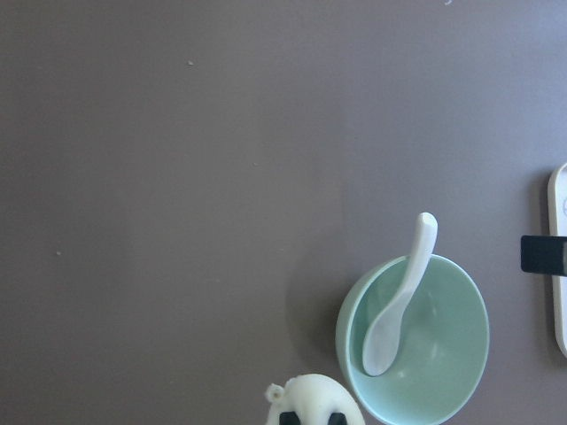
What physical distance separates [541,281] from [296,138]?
1.014 feet

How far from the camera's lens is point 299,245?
35.0cm

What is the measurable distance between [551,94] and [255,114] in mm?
352

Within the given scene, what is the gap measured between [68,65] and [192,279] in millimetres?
183

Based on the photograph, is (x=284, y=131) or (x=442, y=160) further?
(x=442, y=160)

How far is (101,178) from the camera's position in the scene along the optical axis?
0.303m

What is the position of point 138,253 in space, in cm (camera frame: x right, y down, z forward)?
(-10.8, 2.9, 30.8)

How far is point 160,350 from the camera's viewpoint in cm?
30.7

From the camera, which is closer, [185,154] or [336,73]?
[185,154]

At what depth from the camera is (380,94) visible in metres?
0.388

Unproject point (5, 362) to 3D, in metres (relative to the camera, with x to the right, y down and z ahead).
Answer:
(-0.186, 0.099, 0.274)

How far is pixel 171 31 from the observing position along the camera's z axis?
328 mm

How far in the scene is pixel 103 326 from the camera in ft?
0.972

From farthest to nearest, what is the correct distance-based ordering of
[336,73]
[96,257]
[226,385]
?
[336,73] > [226,385] > [96,257]

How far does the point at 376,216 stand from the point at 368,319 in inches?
3.73

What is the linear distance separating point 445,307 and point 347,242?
99 mm

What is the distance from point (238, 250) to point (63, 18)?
0.711 feet

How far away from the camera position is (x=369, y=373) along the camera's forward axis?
333 mm

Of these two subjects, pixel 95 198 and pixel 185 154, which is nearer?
pixel 95 198

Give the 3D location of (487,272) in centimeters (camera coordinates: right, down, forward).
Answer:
(20.5, 5.8, 41.5)

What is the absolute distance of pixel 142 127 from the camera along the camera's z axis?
1.034ft

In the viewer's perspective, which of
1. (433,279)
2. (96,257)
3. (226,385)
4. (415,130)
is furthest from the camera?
(415,130)

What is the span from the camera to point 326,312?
0.354 m
